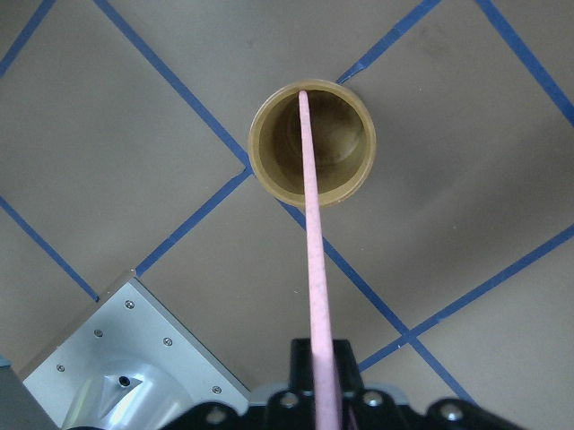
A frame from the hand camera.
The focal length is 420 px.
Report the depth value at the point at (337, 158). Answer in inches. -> 14.7
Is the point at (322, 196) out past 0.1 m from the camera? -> Yes.
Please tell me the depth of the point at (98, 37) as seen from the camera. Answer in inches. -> 15.6
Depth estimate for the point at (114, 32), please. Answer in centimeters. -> 39.3
